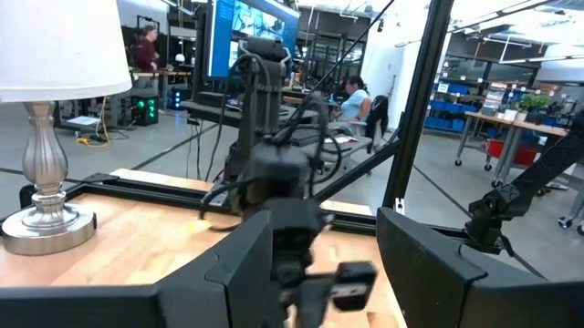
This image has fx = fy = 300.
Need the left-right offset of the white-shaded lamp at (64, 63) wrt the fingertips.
From here, 12.3 in to the left.
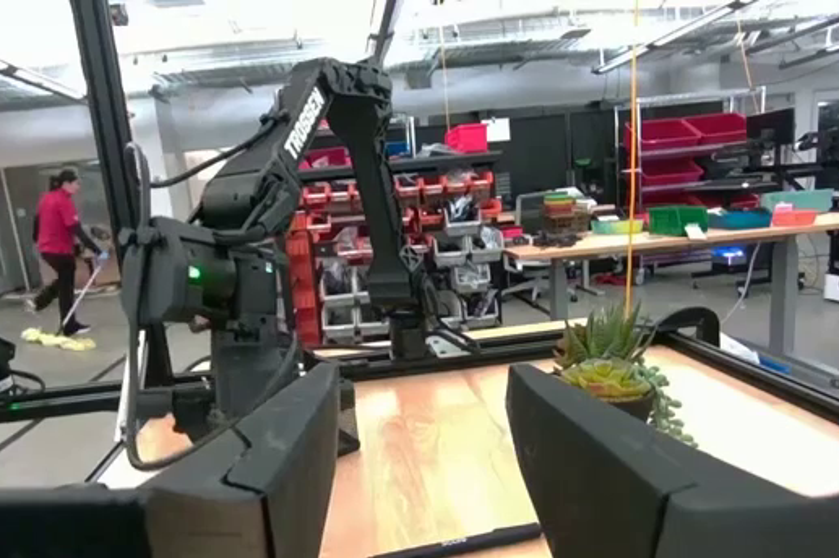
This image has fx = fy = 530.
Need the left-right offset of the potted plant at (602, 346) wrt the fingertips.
From here, 8.3 in to the right.
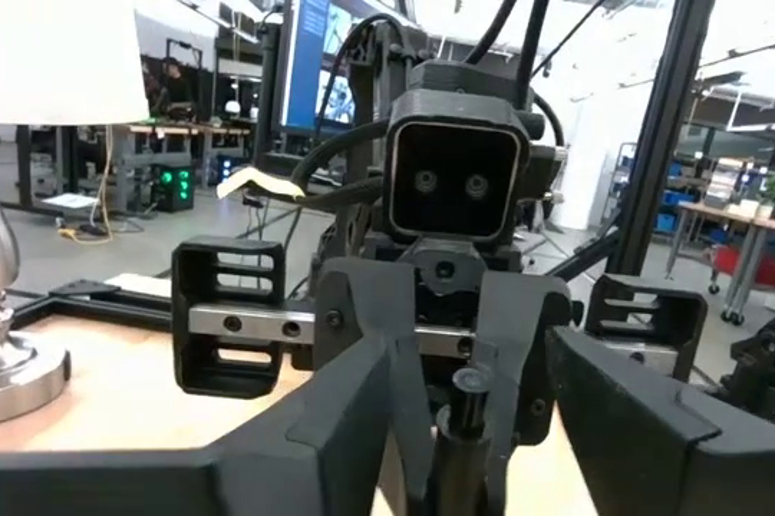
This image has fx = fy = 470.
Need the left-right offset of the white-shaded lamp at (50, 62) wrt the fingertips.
From here, 10.8 in to the left.
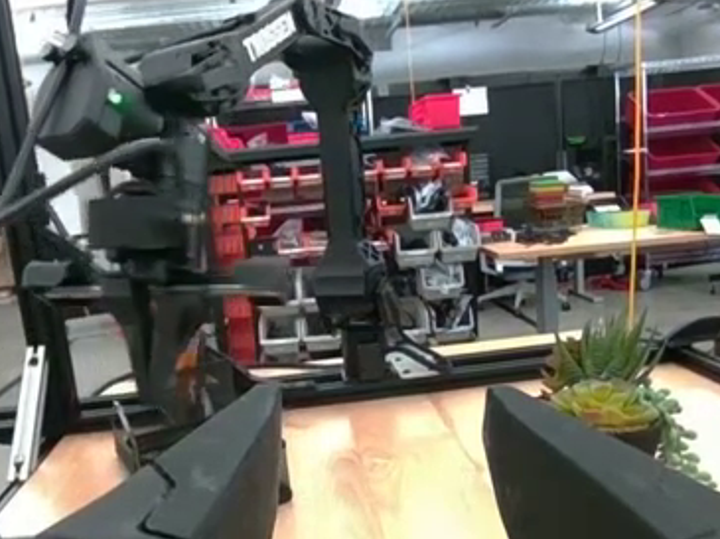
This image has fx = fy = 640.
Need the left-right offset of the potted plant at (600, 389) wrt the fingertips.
From here, 7.8 in to the right.
